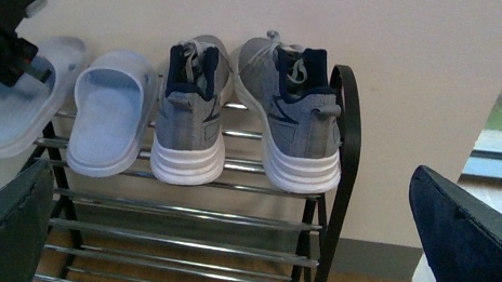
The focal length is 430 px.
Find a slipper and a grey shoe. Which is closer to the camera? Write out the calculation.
Slipper: pixel (116, 91), depth ≈ 55.4 cm
Grey shoe: pixel (281, 84), depth ≈ 44.3 cm
Compare the depths: 44.3 < 55.4
Closer: grey shoe
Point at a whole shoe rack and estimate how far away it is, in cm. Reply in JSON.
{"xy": [147, 264], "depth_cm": 93.2}
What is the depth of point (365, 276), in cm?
92.2
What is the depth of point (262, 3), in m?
0.58
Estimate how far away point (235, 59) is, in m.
0.63
